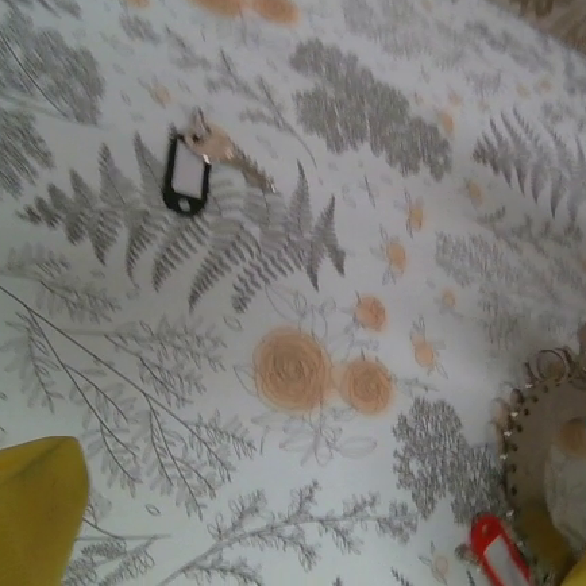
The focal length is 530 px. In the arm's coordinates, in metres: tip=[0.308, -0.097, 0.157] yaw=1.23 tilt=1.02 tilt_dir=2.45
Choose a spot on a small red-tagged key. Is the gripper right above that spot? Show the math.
Small red-tagged key: at (504, 566)
Going straight down, the gripper lands at: (166, 500)
Offset right in the picture: about 0.168 m
Offset up in the picture: about -0.028 m
Picture right, in the arm's axes = (cos(yaw), sin(yaw)) = (cos(1.23), sin(1.23)) = (0.334, 0.942)
Picture up, in the arm's axes = (-sin(yaw), cos(yaw)) = (-0.942, 0.334)
Move = offset right * picture right + offset up * picture up = 0.168 * (0.334, 0.942) + (-0.028) * (-0.942, 0.334) = (0.082, 0.149) m
Goal = tip + move = (0.308, -0.097) + (0.082, 0.149) = (0.390, 0.052) m
Distance to move = sqrt(0.082^2 + 0.149^2) = 0.170 m
Lined up (within 0.02 m)? 0.170 >= 0.02, so no
